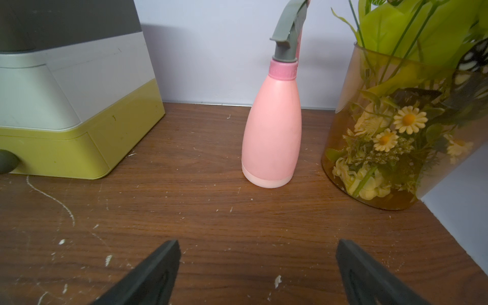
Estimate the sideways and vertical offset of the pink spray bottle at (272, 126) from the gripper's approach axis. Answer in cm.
2.2 cm right, 2.5 cm up

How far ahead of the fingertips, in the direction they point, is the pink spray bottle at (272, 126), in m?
0.128 m

